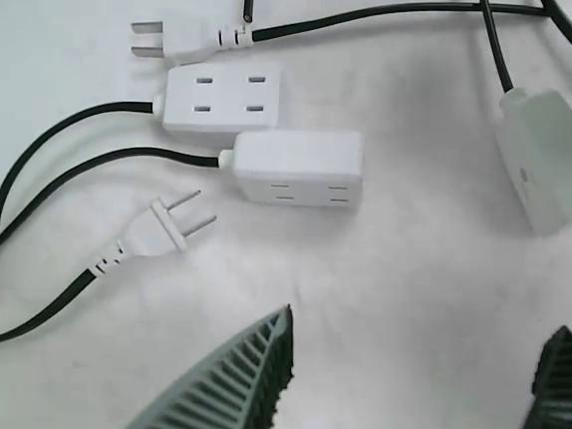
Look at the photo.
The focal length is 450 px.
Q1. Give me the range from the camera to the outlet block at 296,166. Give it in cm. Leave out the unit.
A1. 15.4

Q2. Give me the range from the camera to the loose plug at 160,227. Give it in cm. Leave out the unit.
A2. 17.1

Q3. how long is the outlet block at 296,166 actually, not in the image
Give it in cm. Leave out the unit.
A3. 4.6

